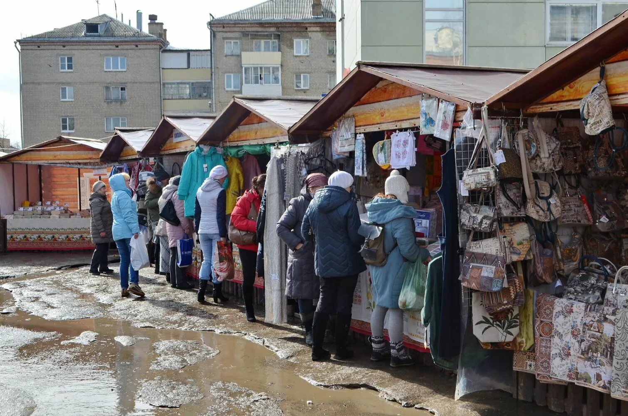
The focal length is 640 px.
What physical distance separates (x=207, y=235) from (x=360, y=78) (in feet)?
12.2

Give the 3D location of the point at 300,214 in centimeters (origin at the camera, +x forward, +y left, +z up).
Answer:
(669, 14, -6)

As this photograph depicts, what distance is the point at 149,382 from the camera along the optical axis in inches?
230

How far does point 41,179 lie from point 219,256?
1182 centimetres

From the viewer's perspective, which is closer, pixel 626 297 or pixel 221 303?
pixel 626 297

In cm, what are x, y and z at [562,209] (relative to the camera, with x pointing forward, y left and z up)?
(510, -200, -2)

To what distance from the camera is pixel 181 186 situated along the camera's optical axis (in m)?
9.92

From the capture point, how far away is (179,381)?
5.85 metres

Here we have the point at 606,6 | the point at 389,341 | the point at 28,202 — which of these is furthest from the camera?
the point at 28,202

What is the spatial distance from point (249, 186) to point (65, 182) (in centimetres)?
1141

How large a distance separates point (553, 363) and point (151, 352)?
4156 millimetres

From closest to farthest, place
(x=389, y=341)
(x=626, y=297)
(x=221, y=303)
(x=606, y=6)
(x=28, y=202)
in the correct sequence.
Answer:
(x=626, y=297) < (x=389, y=341) < (x=221, y=303) < (x=606, y=6) < (x=28, y=202)

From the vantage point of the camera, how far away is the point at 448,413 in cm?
491

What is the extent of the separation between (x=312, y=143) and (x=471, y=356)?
3.55 meters

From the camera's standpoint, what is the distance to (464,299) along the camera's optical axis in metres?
5.16

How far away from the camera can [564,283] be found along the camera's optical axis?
17.0 ft

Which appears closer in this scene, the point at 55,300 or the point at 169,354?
the point at 169,354

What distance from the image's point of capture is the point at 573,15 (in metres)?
12.0

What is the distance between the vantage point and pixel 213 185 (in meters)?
8.93

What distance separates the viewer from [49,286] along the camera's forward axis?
11188mm

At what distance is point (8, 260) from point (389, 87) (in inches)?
453

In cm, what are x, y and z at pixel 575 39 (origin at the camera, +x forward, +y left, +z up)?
(1196, -493, 318)

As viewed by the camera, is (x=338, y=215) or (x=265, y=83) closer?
(x=338, y=215)
